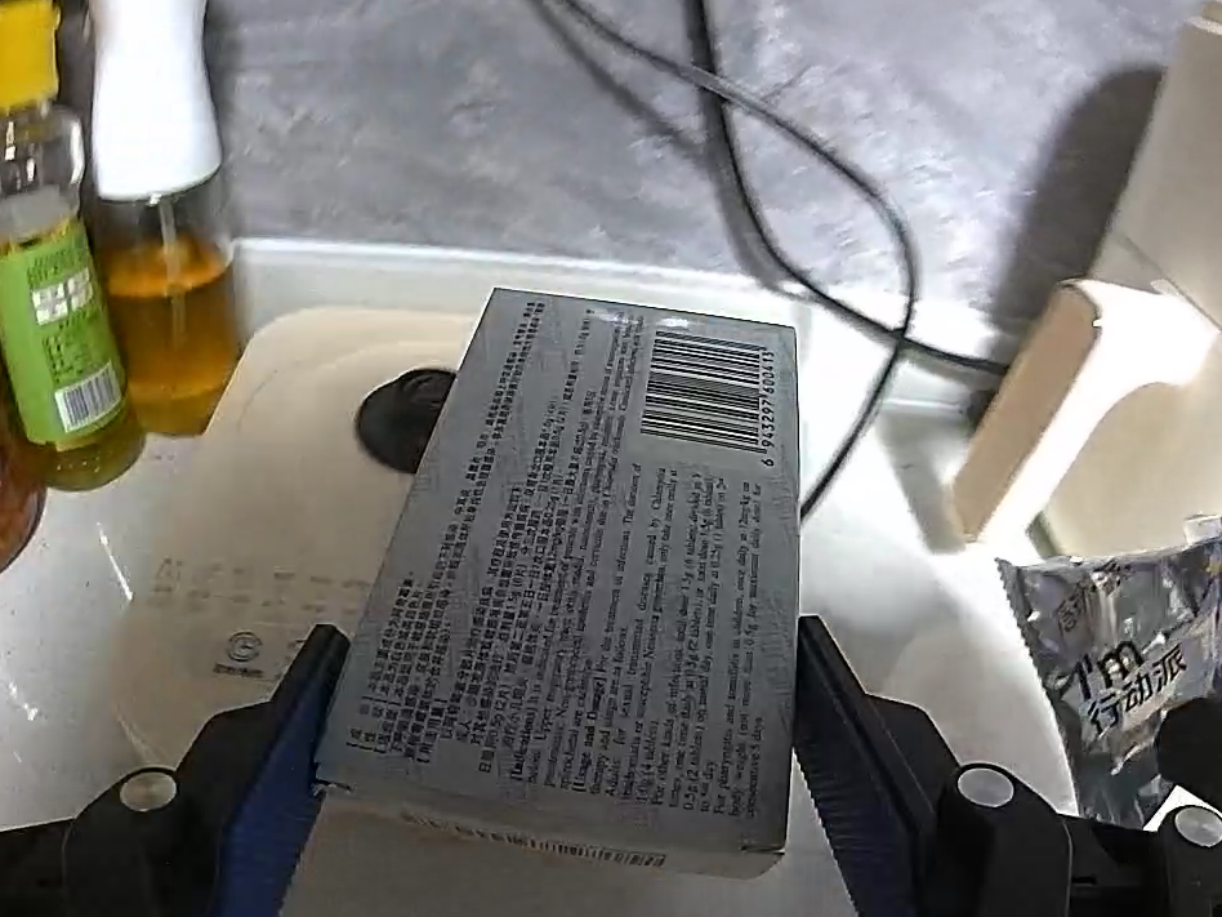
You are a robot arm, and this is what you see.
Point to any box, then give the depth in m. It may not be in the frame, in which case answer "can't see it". (x=578, y=575), 0.113 meters
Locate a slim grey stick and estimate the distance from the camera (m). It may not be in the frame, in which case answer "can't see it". can't see it
